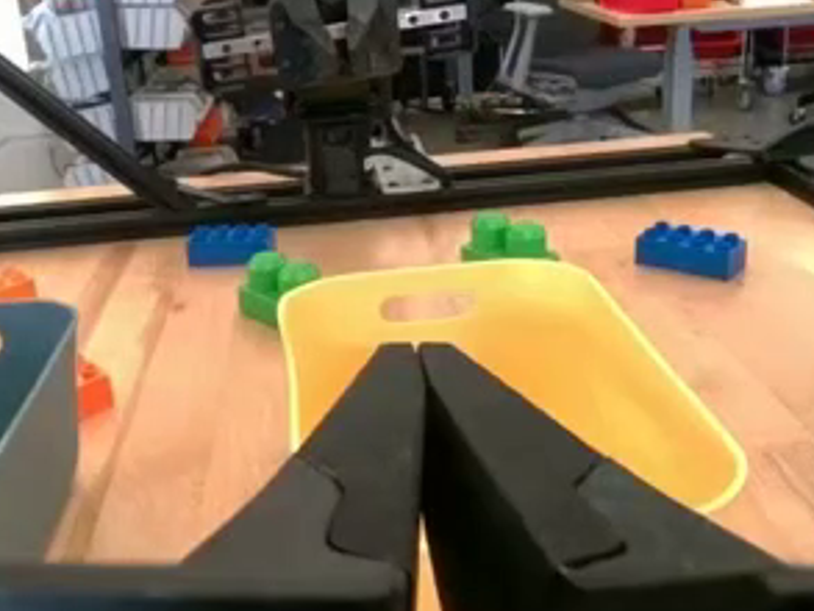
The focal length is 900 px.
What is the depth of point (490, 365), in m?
0.434
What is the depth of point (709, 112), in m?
4.101
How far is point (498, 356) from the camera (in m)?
0.432
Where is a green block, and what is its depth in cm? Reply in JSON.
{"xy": [504, 237], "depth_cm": 60.4}
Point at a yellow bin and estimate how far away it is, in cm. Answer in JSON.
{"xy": [529, 315], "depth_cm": 42.4}
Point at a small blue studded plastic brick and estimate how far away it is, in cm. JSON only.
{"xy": [695, 251], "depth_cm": 58.0}
